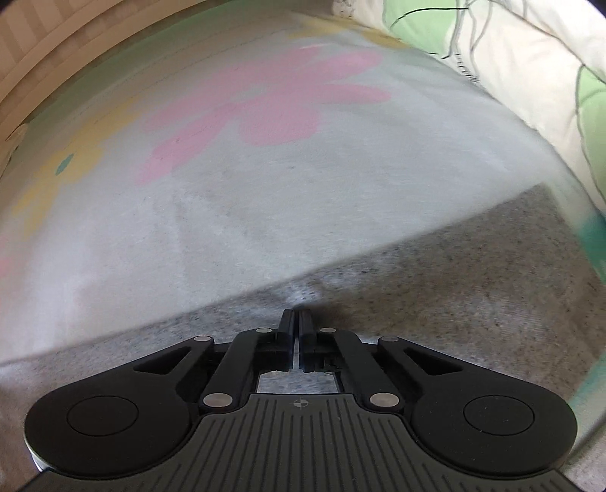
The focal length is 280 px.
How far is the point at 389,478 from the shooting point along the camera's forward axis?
0.034 metres

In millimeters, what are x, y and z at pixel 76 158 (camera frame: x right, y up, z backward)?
(-338, 143, -307)

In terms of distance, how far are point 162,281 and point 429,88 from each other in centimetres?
28.4

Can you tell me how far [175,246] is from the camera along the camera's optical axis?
0.611ft

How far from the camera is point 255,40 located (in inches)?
13.80

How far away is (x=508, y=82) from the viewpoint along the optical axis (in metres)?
0.158

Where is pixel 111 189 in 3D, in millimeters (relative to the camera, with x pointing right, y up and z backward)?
(-196, 67, -241)

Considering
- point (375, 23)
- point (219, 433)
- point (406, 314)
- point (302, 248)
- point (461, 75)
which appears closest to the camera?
point (219, 433)

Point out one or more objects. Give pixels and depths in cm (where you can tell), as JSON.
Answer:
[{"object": "grey marl pants", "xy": [436, 299], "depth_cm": 13.6}, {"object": "green-and-white quilt", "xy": [530, 64]}, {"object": "pink flower", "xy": [265, 102], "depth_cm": 24.7}, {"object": "pale bedsheet", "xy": [235, 212], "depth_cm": 18.9}]

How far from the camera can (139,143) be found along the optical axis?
0.881 ft

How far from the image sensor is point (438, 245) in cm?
14.8

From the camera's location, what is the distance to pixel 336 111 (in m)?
0.219

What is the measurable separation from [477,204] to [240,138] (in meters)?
0.194

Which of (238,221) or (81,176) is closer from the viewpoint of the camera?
(238,221)

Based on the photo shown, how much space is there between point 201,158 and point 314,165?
10.3 centimetres

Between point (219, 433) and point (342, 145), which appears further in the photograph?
point (342, 145)

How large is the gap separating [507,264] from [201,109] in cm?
31.6

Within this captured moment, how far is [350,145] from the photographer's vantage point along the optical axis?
0.197 m
